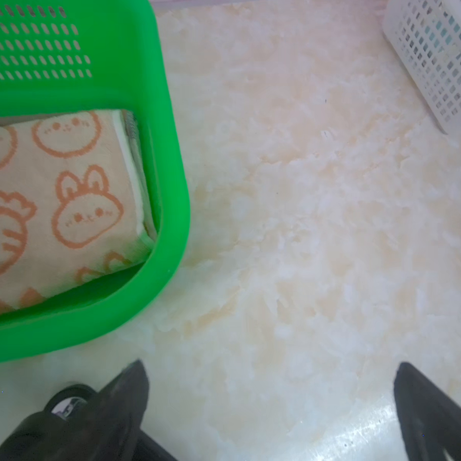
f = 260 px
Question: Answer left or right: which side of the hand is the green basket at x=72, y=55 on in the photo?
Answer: left

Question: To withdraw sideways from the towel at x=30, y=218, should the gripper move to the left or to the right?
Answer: right

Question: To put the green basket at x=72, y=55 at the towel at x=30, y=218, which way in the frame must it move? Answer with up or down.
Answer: down

